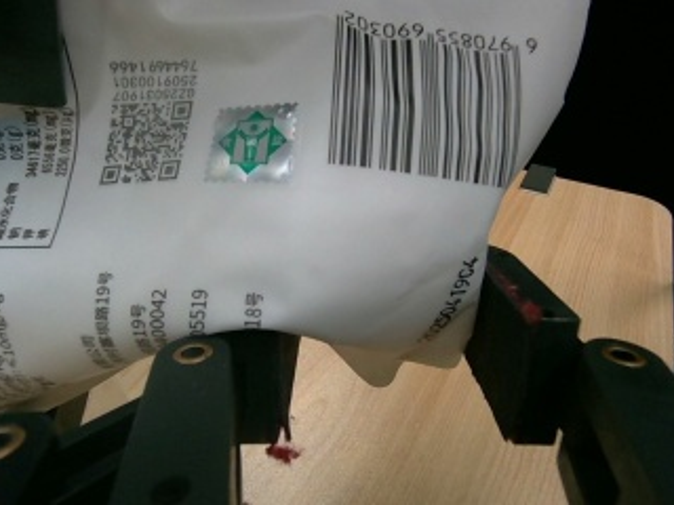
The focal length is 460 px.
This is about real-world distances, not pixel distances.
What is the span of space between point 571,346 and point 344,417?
0.142m

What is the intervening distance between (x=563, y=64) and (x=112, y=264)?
0.075m

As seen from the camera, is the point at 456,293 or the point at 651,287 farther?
the point at 651,287

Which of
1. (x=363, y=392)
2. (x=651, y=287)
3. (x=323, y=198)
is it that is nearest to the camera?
(x=323, y=198)

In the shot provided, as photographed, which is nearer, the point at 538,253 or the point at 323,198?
the point at 323,198

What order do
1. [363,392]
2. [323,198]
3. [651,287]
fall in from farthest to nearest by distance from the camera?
1. [651,287]
2. [363,392]
3. [323,198]

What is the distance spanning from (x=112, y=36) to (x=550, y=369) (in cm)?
8.3

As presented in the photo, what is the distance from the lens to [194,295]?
68 millimetres

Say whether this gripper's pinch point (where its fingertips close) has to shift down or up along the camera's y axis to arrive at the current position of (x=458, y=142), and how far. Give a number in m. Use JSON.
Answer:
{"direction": "up", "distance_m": 0.024}

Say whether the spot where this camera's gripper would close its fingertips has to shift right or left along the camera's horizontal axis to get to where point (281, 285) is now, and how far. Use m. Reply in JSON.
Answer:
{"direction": "left", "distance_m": 0.017}

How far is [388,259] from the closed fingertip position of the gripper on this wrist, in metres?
0.044

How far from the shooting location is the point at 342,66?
0.067 m

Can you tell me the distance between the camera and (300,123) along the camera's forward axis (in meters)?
0.068

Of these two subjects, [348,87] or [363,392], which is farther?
[363,392]

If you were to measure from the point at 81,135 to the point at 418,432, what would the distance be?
16.9 cm

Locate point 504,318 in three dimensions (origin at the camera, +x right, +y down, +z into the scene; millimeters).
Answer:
(28, 11, 76)

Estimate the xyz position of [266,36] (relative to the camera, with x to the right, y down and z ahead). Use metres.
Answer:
(-0.010, -0.032, 0.066)

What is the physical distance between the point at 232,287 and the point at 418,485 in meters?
0.141

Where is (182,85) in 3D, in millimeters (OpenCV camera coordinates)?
(-23, -25, 69)

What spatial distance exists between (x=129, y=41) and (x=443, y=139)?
49mm

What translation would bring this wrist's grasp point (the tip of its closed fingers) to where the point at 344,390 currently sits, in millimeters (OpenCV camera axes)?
(-6, 55, 94)

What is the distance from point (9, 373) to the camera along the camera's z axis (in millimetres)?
72

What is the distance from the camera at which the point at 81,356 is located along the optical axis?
2.80 inches

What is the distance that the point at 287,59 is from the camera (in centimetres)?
6.7

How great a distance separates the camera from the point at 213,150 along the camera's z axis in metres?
0.068

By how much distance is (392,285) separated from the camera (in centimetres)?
7.1

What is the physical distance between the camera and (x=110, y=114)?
6.9 cm
